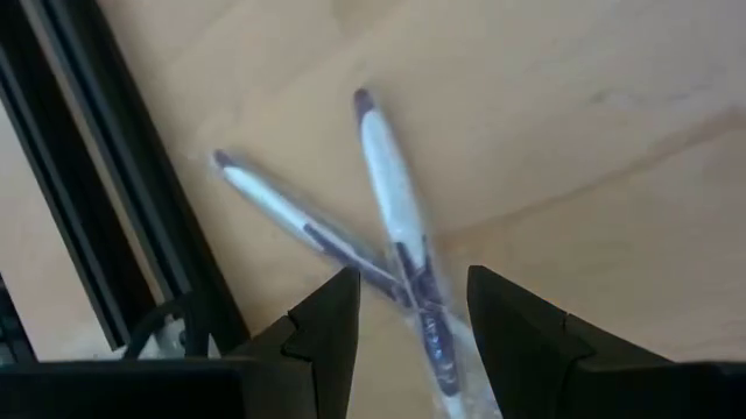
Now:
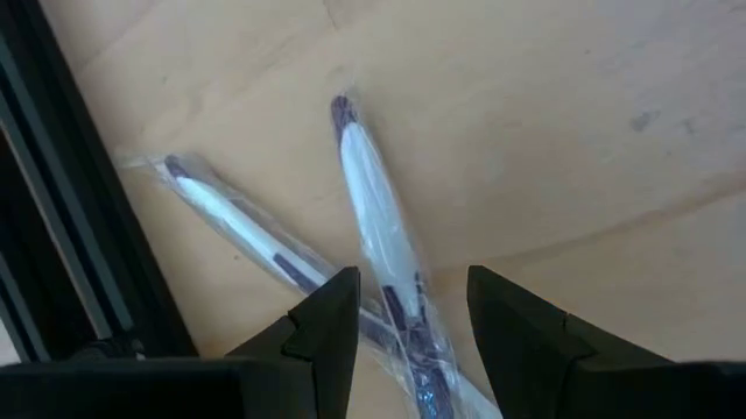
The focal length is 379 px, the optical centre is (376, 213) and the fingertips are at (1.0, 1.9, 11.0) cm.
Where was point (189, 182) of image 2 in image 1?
[234, 170]
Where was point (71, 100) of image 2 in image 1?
[139, 108]
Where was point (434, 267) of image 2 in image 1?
[441, 228]
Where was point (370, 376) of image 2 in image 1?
[386, 328]
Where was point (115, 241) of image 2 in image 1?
[174, 221]
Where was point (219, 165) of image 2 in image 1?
[259, 155]
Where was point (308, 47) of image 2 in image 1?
[332, 52]
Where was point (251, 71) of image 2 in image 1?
[282, 77]
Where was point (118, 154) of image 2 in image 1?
[175, 150]
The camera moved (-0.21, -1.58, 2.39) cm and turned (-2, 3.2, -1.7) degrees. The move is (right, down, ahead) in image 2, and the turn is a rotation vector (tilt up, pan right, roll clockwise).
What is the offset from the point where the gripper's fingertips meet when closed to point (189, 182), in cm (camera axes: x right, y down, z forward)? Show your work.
In image 1: (234, 170)
Lens distortion: small
Without the rotation = (234, 170) rotated by (2, -3.2, 1.7) degrees = (210, 151)
Shift in y = 151 - 182 = -31 px
Pixels from centre = 151 - 213 = -62 px
Depth = (focal length * move down - pixels from centre * move ahead) / shift = (379 * (-1.58) - (-62) * 2.39) / (-31) = (-598.82 - (-148.18)) / (-31) = -450.64 / (-31) = 14.5 cm
Right of the camera = (x - centre x) * depth / focal length = (189 - 376) * 14.5 / 379 = -7.2 cm
Down from the camera = (y - centre y) * depth / focal length = (182 - 213) * 14.5 / 379 = -1.2 cm
From the fingertips = (right, down, depth) - fingertips = (-7.2, -1.2, 14.5) - (1.0, 1.9, 11.0) = (-8.2, -3.1, 3.5) cm
Between the fingers? no
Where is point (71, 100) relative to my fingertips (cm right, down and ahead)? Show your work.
In image 1: (139, 108)
Lens distortion: small
Without the rotation = (139, 108) rotated by (2, -3.2, 1.7) degrees = (109, 82)
Shift in x = 109 - 71 = 38 px
Pixels from centre = 109 - 376 = -267 px
Depth = (focal length * move right - pixels from centre * move ahead) / shift = (379 * (-0.21) - (-267) * 2.39) / 38 = (-79.59 - (-638.13)) / 38 = 558.54 / 38 = 14.7 cm
Right of the camera ≈ -12.0 cm
Down from the camera ≈ -4.4 cm
From the fingertips = (right, down, depth) - fingertips = (-12.0, -4.4, 14.7) - (1.0, 1.9, 11.0) = (-13.0, -6.3, 3.7) cm
Between the fingers? no
